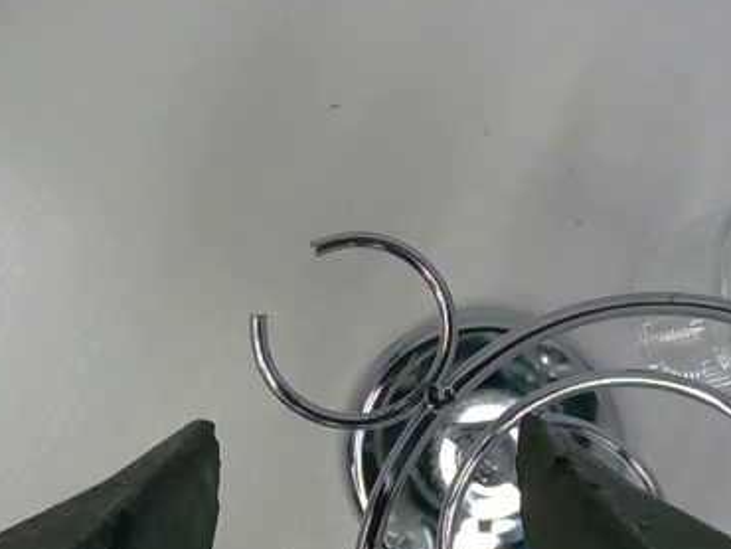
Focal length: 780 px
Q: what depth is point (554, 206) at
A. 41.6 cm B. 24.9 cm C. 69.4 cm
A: A
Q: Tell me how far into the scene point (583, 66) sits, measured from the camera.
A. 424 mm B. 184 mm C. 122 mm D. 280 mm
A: A
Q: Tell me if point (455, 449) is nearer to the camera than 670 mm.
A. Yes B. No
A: A
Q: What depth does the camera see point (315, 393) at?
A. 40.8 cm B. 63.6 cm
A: A
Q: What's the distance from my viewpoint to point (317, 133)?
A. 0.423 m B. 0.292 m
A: A
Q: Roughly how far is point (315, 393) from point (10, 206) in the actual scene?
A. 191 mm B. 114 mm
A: A
